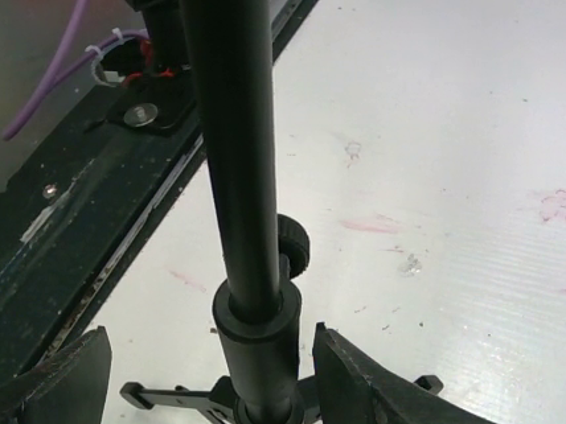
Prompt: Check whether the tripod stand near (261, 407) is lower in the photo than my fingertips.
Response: yes

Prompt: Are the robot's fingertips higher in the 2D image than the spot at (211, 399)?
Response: yes

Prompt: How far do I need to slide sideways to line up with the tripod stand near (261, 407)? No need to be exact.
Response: right: 15 millimeters

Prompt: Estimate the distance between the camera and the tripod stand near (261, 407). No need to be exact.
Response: 148 millimeters

